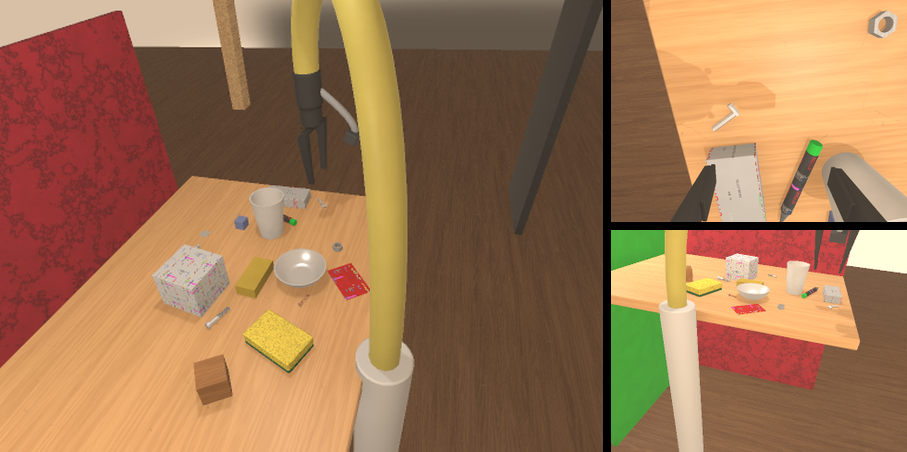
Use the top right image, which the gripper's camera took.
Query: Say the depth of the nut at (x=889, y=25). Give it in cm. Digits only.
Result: 17.9
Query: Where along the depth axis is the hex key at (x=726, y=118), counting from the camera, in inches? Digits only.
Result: 8.3
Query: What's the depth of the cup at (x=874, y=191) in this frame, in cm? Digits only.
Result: 16.5
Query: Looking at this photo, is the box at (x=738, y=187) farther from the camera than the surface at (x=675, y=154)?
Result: No.
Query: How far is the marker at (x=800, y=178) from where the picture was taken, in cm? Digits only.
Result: 22.9
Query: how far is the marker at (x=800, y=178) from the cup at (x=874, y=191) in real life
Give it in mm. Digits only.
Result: 81
